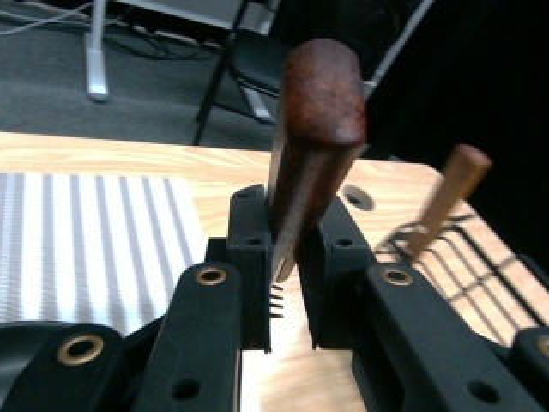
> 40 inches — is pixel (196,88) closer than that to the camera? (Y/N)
N
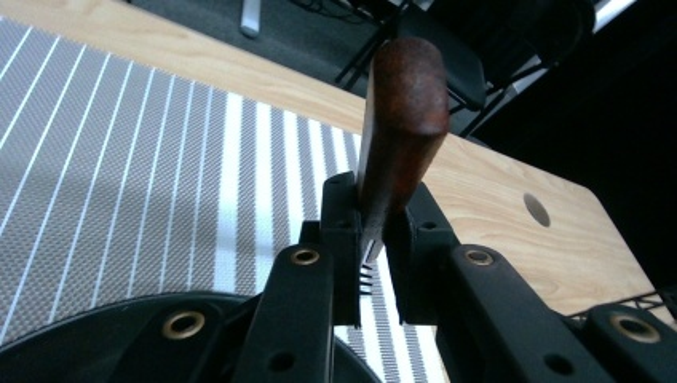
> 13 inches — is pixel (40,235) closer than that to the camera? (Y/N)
Y
